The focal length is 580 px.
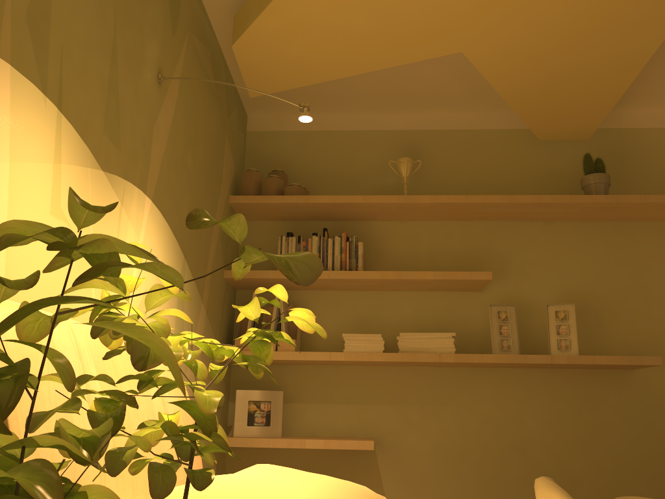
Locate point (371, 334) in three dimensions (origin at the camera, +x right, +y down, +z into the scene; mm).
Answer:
(190, 412, 2781)

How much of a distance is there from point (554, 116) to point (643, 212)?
2.32 feet

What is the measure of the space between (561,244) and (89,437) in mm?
3090

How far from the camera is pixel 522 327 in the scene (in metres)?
3.04

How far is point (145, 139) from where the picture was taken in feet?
6.08

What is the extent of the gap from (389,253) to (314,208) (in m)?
0.49

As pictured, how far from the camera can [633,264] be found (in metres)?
3.10

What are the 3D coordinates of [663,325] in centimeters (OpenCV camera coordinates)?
(173, 40, 300)

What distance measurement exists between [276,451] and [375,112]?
197 centimetres

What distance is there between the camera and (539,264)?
10.3ft

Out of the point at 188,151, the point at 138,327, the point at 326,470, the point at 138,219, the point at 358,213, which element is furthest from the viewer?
the point at 358,213

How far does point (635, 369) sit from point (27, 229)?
3.14 meters

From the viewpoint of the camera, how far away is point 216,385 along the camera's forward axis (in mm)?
2753

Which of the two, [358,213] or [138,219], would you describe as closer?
[138,219]

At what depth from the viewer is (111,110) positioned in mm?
1601

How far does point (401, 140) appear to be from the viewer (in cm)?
336

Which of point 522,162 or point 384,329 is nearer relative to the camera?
point 384,329

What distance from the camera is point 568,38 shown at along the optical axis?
230 cm

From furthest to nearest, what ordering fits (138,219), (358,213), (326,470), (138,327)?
(358,213) → (326,470) → (138,219) → (138,327)

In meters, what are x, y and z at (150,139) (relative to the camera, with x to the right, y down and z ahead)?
(-0.60, -0.36, 1.90)

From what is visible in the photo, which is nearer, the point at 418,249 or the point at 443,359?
the point at 443,359

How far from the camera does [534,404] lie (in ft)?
9.62

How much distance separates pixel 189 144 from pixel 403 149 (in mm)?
1436
